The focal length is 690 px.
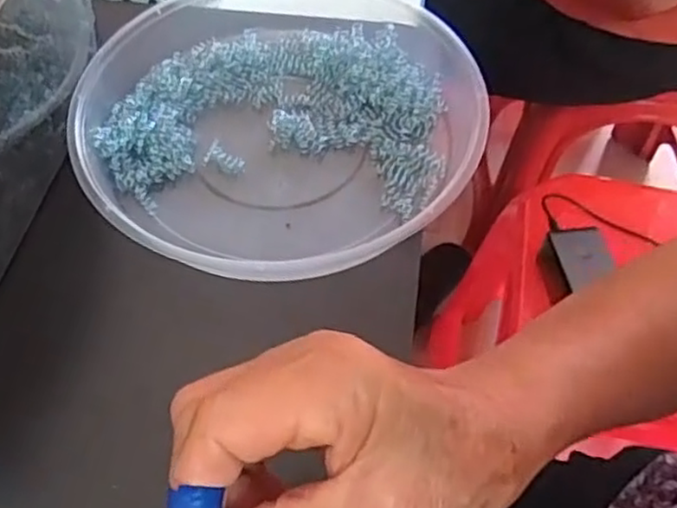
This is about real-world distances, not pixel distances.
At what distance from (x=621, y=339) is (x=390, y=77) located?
21.8 centimetres

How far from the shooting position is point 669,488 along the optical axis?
432 mm

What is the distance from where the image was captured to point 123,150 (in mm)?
400

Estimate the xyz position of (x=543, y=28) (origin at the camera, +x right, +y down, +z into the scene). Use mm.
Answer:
(223, -252, 774)

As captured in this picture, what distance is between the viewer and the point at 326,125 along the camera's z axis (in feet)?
1.391

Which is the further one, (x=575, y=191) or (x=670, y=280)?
(x=575, y=191)

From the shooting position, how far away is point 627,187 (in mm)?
770

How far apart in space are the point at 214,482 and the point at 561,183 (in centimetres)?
64.0

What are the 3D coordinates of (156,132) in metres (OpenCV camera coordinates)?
(-0.112, -0.075, 0.409)

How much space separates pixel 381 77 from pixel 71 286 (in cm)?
26.2

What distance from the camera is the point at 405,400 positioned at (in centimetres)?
21.1

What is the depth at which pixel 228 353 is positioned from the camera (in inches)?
21.04

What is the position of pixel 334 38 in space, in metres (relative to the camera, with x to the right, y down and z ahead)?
(-0.004, -0.146, 0.455)

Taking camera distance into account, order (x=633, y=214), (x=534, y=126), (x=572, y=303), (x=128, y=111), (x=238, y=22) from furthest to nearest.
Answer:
(x=534, y=126) → (x=633, y=214) → (x=238, y=22) → (x=128, y=111) → (x=572, y=303)

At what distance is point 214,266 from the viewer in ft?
1.107

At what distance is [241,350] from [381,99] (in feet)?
0.750

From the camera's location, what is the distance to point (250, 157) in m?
0.416

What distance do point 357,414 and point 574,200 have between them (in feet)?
1.978

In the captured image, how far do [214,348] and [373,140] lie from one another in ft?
0.704

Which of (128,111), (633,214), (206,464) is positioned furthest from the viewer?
(633,214)

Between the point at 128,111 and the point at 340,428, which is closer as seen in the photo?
the point at 340,428

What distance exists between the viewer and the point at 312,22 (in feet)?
1.595

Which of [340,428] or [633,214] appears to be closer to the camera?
[340,428]
